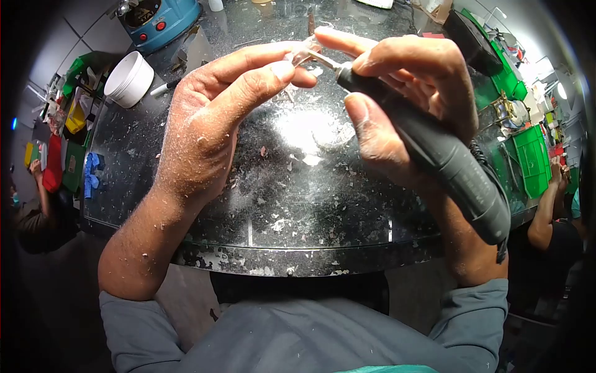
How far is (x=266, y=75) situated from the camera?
93mm

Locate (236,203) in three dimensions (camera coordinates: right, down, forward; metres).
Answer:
(-0.073, 0.023, 0.197)

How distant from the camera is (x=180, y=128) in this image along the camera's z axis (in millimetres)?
90

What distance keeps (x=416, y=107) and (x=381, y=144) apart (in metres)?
0.028

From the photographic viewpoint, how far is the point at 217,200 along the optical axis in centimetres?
19.6

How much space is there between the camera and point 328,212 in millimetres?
202

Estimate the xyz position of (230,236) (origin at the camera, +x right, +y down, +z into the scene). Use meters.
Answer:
(-0.080, 0.060, 0.193)

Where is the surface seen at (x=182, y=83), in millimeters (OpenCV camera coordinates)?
(-78, -64, 93)

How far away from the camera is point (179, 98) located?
0.093 m

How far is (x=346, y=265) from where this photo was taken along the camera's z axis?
0.639ft

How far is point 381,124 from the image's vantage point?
0.264 ft

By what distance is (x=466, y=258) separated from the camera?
0.147 m

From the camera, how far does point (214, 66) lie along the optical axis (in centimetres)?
9.5
